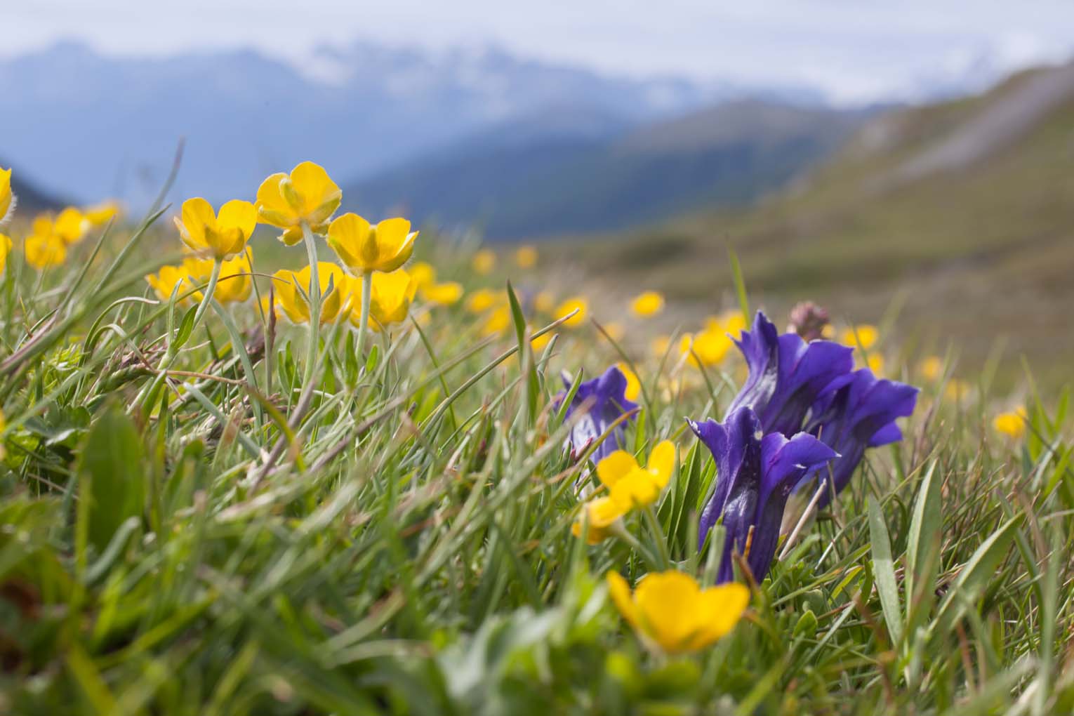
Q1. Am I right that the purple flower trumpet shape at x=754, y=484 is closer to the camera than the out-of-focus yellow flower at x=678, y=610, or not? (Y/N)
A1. N

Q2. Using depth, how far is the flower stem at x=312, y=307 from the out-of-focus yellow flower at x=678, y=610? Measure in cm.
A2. 13 cm

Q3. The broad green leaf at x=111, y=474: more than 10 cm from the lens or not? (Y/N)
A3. Y

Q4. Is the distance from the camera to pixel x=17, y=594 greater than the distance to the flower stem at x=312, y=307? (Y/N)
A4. N

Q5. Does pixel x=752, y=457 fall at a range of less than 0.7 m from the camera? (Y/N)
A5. Y

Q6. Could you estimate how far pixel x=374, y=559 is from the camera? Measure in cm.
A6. 29 cm

